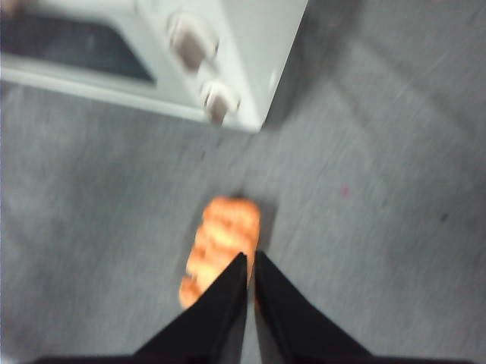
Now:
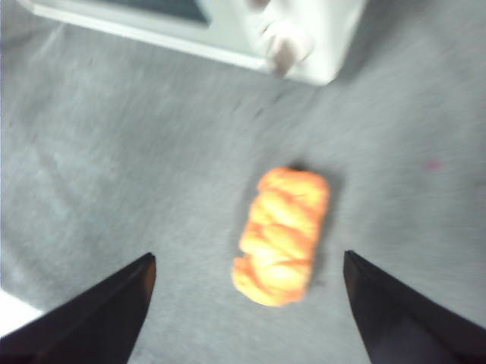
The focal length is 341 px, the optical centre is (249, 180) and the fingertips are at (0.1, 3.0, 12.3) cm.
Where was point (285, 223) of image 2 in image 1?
[225, 246]
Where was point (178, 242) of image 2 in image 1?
[130, 272]
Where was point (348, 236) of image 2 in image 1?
[279, 254]
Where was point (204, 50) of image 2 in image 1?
[153, 104]
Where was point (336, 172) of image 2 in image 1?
[268, 200]
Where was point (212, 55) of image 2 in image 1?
[160, 109]
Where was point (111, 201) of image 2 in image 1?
[63, 240]
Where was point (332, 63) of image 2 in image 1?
[258, 112]
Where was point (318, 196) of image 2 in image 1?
[252, 220]
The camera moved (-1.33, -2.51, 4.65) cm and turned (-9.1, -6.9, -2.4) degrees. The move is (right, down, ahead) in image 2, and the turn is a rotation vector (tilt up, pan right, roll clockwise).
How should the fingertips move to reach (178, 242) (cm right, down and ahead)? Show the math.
Match in image 1: (130, 272)
Lens distortion: small
Without the rotation = (130, 272) rotated by (9.1, 6.9, 2.4) degrees = (175, 210)
Disparity in y = 210 − 242 = -32 px
Pixels from centre = 210 − 180 = 30 px
Depth = (focal length × move down − pixels from centre × move ahead) ÷ disparity = (341 × (-2.51) − 30 × 4.65) ÷ (-32) = (-855.91 − 139.5) ÷ (-32) = -995.41 ÷ (-32) = 31.1 cm
Right of the camera = (x − centre x) × depth ÷ focal length = (178 − 249) × 31.1 ÷ 341 = -6.5 cm
Down from the camera = (y − centre y) × depth ÷ focal length = (242 − 180) × 31.1 ÷ 341 = 5.7 cm
From the fingertips = (right, down, depth) − fingertips = (-6.5, 5.7, 31.1) − (0.1, 3.0, 12.3) = (-6.6, 2.7, 18.8) cm
Would closing now pinch that exact spot? no
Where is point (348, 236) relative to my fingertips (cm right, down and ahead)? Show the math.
Match in image 1: (279, 254)
Lens distortion: small
Without the rotation = (279, 254) rotated by (9.1, 6.9, 2.4) degrees = (318, 202)
Disparity in y = 202 − 236 = -34 px
Pixels from centre = 202 − 180 = 22 px
Depth = (focal length × move down − pixels from centre × move ahead) ÷ disparity = (341 × (-2.51) − 22 × 4.65) ÷ (-34) = (-855.91 − 102.3) ÷ (-34) = -958.21 ÷ (-34) = 28.2 cm
Right of the camera = (x − centre x) × depth ÷ focal length = (348 − 249) × 28.2 ÷ 341 = 8.2 cm
Down from the camera = (y − centre y) × depth ÷ focal length = (236 − 180) × 28.2 ÷ 341 = 4.6 cm
From the fingertips = (right, down, depth) − fingertips = (8.2, 4.6, 28.2) − (0.1, 3.0, 12.3) = (8.1, 1.6, 15.9) cm
Would closing now pinch that exact spot? no
